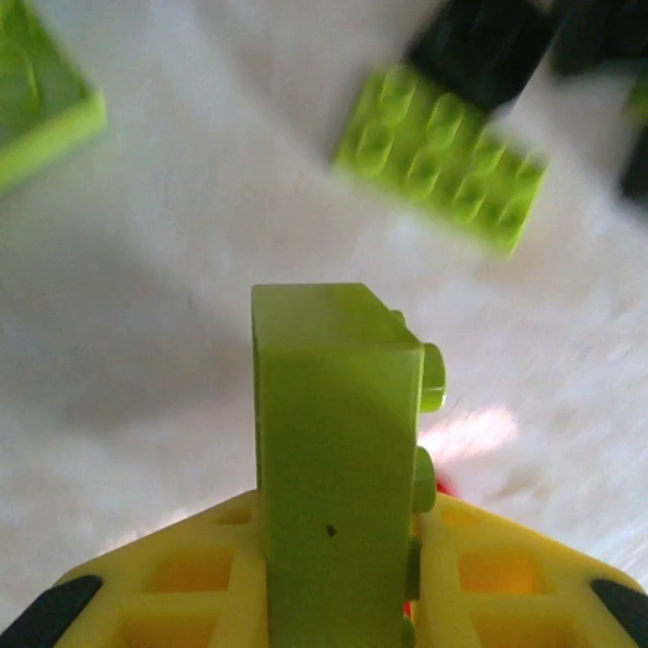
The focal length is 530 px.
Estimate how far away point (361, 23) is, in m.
0.15
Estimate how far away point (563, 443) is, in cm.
19.0
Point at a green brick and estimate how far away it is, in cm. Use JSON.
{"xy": [416, 141], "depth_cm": 15.2}
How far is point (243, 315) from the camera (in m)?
0.15
